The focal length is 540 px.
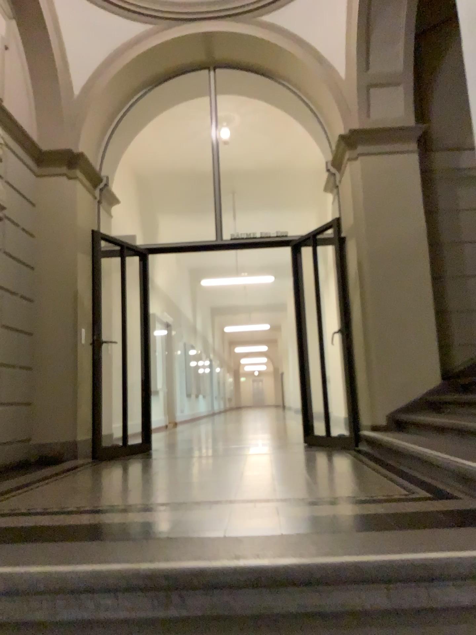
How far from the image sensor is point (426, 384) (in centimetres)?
486

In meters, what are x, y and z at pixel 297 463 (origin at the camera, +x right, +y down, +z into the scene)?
(0.40, 1.02, 3.67)

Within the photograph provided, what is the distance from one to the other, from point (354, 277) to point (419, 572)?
370cm

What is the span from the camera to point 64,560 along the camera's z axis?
5.33ft

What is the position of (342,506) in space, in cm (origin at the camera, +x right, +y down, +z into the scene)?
(44, 80, 226)

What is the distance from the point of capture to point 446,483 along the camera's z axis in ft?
7.99

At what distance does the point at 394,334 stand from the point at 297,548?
11.7 ft

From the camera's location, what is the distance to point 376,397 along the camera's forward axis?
16.1 feet

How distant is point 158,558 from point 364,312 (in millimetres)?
3729

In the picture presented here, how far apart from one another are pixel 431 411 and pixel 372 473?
150 cm

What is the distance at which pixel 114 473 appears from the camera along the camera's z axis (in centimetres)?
360

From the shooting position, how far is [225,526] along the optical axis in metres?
1.99

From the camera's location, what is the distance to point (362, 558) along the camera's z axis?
1.50 metres

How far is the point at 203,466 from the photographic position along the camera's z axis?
12.2 ft

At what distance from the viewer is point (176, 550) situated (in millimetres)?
1687

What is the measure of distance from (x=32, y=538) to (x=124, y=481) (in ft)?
4.06

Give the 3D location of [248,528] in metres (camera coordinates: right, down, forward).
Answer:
(0.03, 0.77, 1.94)
